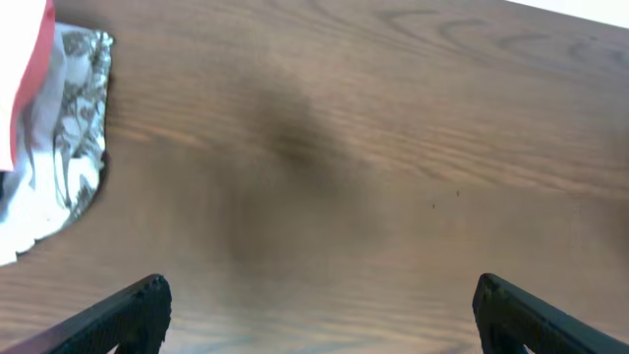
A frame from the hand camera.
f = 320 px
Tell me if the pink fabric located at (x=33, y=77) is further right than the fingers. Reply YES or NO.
NO.
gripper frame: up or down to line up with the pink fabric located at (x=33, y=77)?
up
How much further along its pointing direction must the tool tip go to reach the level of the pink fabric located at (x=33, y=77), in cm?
19.3
